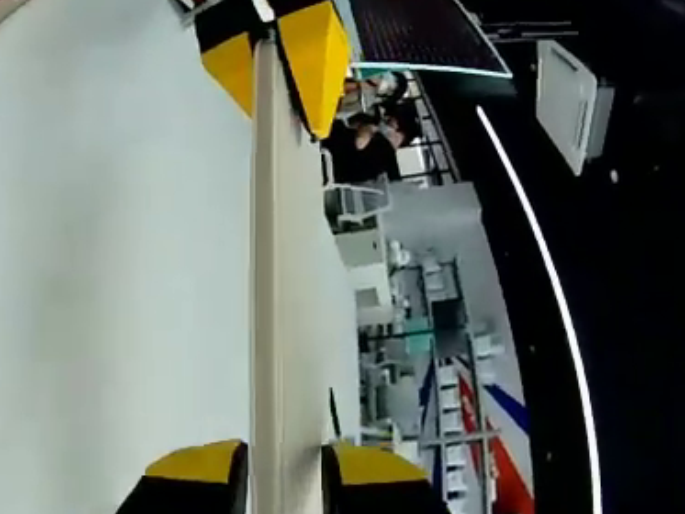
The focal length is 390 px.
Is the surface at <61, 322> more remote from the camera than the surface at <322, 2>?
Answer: yes
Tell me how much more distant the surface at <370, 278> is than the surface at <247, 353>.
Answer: 309.8 centimetres behind.
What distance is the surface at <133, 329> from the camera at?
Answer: It's roughly 18.5 centimetres from the lens.
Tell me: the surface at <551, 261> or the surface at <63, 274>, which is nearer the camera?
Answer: The nearer one is the surface at <63, 274>.
